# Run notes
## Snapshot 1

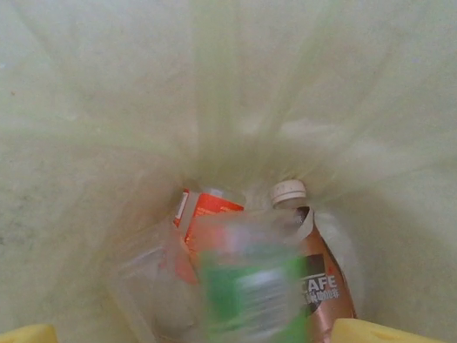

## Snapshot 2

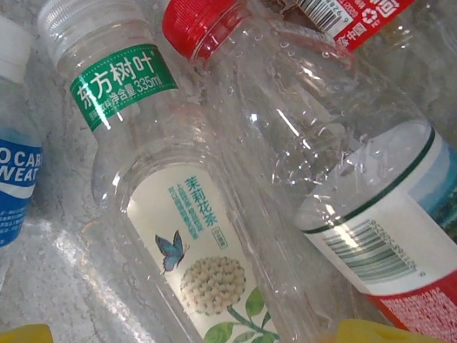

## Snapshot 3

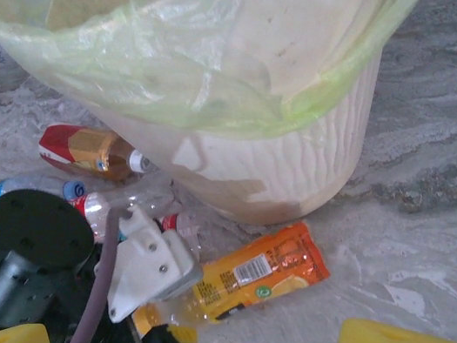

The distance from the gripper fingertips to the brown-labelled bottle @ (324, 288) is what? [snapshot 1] The brown-labelled bottle @ (324, 288) is 0.210 m away.
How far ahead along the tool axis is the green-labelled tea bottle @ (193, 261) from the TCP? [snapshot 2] About 0.032 m along the axis.
